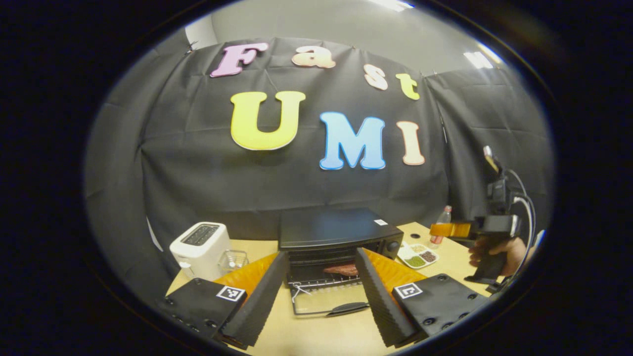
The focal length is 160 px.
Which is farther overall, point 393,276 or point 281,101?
point 281,101

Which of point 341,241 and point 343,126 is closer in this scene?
point 341,241

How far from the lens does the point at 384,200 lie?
81.4 centimetres

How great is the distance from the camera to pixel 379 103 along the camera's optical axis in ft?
2.432

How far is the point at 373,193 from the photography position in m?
0.790

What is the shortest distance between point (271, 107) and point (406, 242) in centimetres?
94.2

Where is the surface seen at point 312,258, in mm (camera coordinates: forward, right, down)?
(463, -15, 283)

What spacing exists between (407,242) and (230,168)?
0.882 metres

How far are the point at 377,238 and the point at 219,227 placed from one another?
0.508 metres

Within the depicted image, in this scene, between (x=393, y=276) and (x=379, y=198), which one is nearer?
(x=393, y=276)

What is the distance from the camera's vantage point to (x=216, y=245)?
36.8 centimetres

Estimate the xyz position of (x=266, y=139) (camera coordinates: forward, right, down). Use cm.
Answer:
(63.7, -21.9, -21.2)

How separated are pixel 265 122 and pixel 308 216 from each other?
49.2 cm

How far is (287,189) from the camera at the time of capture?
0.685 m

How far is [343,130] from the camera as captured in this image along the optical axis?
709 mm

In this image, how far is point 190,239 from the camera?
1.097 ft

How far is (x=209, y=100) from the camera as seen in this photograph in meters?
0.521

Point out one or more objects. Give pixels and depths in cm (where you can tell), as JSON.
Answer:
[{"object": "white toaster", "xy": [201, 249], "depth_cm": 29.3}, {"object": "electric oven", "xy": [336, 228], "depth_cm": 43.3}, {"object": "wooden bench", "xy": [341, 331]}, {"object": "small clear glass container", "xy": [234, 259]}, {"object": "wire rack", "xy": [324, 283]}, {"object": "food", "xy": [341, 269], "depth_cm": 37.8}]
